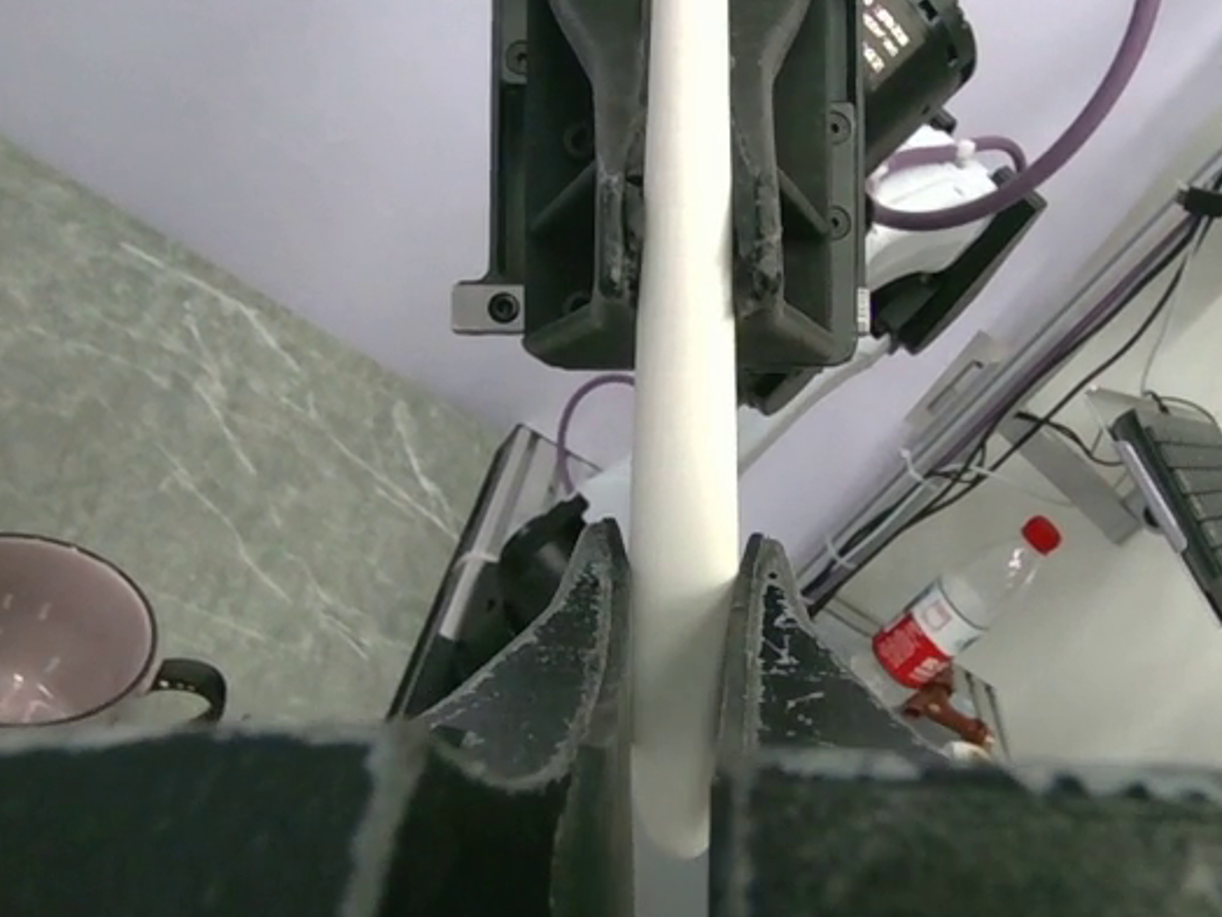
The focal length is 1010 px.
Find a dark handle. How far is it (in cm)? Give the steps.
Location: (190, 675)
Endpoints: (162, 662), (222, 708)
Apparent size = √((222 − 162)² + (708 − 662)²) = 76 px
Real size ≈ 2.9 cm
Depth = focal length × real size ÷ apparent size = 1010 × 2.9 ÷ 76 = 38.5 cm
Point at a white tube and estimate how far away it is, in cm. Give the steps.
Location: (684, 437)
Endpoints: (637, 364), (733, 364)
Apparent size = 733 − 637 = 96 px
Real size ≈ 1.1 cm
Depth = focal length × real size ÷ apparent size = 1010 × 1.1 ÷ 96 = 11.6 cm
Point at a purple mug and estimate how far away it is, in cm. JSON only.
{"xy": [17, 619], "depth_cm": 40.5}
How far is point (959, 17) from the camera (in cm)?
27.0
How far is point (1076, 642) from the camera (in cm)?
119.7
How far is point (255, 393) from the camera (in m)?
0.702
